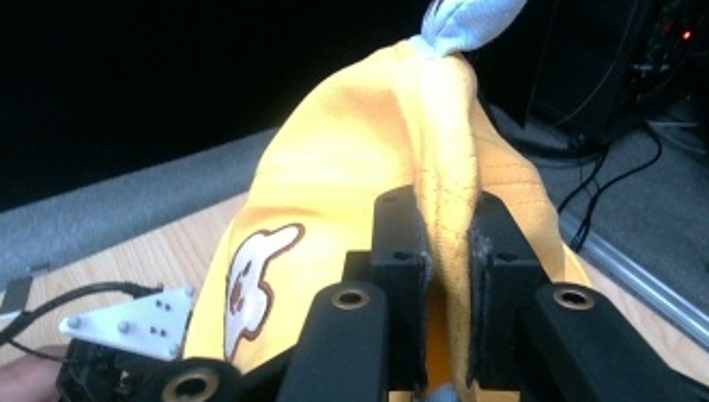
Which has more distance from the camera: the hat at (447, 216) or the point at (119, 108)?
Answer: the point at (119, 108)
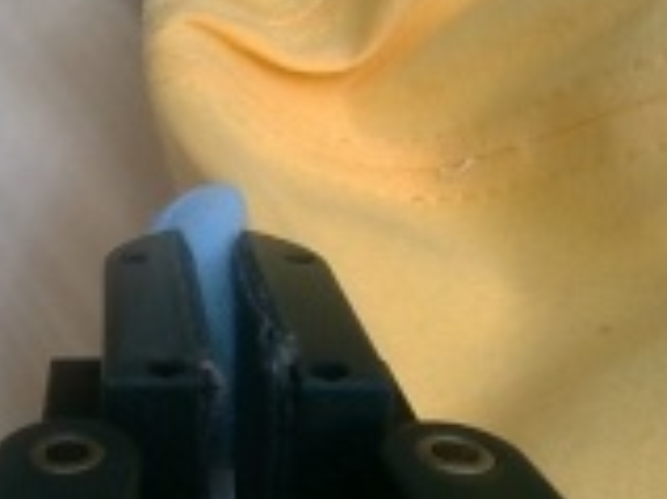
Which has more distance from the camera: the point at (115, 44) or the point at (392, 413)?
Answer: the point at (115, 44)
